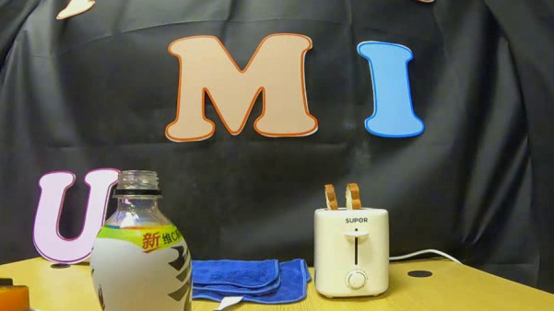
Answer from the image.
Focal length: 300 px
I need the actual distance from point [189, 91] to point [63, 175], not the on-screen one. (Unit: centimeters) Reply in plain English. Best guess: 43.2 centimetres.
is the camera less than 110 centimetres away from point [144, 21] yes
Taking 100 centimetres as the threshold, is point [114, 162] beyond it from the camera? no
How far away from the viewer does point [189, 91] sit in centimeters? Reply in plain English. 70.3 centimetres or so.
